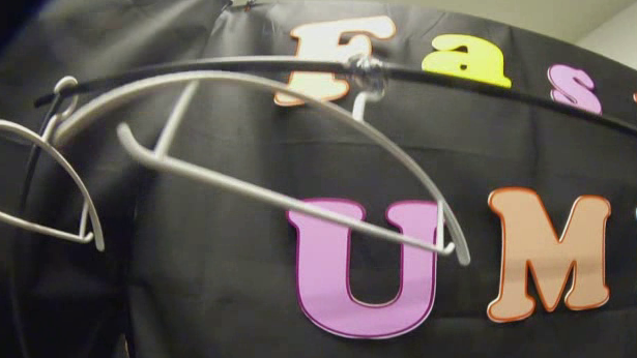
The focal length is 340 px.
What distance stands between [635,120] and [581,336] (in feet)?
2.47

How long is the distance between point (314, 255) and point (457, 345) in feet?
1.02

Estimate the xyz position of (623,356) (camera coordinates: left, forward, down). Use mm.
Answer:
(-625, 378, 420)

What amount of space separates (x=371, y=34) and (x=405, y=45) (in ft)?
0.30

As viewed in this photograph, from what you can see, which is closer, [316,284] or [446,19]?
[316,284]

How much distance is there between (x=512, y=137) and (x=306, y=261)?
501 millimetres

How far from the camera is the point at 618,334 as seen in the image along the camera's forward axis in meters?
0.40

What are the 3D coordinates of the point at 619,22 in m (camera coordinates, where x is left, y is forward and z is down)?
(-1.630, 1.207, -1.289)

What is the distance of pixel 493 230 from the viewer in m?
0.53

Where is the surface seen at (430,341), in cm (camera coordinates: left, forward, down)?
(-17.6, 47.5, 31.5)

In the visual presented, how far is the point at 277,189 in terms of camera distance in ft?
2.04

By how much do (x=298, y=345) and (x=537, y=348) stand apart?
0.45 meters

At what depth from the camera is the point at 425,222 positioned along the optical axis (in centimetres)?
55.4

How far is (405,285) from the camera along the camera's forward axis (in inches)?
20.39

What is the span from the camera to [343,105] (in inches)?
27.06

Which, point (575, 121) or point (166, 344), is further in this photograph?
point (575, 121)

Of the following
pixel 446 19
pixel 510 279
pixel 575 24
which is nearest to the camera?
pixel 510 279

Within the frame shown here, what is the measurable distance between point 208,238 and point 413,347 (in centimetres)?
42.6

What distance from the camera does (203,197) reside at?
2.024 ft

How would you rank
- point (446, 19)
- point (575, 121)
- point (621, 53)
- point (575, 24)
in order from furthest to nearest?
point (575, 24) → point (621, 53) → point (446, 19) → point (575, 121)

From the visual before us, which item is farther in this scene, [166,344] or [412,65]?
[412,65]

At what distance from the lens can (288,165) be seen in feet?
2.09

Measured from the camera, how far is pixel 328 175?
2.034 ft
